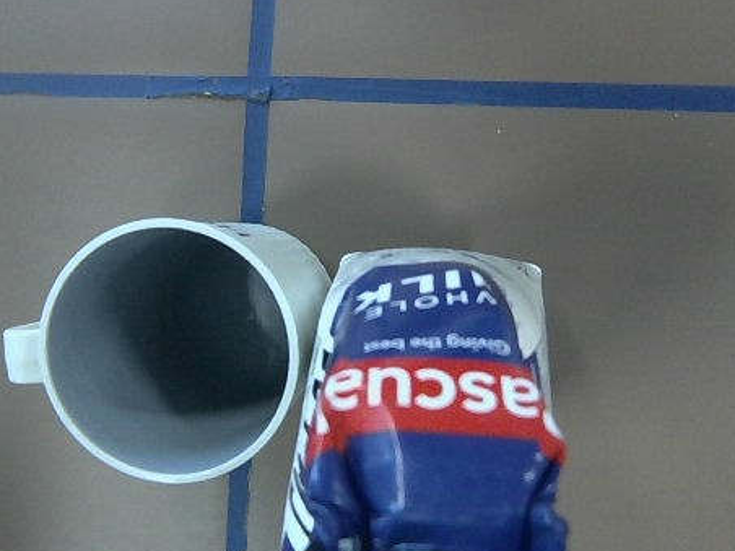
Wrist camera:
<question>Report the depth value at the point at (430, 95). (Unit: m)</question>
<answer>From the viewpoint of this photo, the point at (430, 95) is 0.308 m away.</answer>
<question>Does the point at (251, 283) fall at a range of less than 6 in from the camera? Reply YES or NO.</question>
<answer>NO</answer>
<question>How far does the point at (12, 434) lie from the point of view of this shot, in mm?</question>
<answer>The point at (12, 434) has a depth from the camera of 347 mm.</answer>
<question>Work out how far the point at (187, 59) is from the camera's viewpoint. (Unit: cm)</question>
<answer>The point at (187, 59) sits 32.1 cm from the camera.</answer>
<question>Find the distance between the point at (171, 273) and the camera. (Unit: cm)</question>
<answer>The depth of the point at (171, 273) is 31.4 cm.</answer>
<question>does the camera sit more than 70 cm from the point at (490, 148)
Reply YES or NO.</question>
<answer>NO</answer>
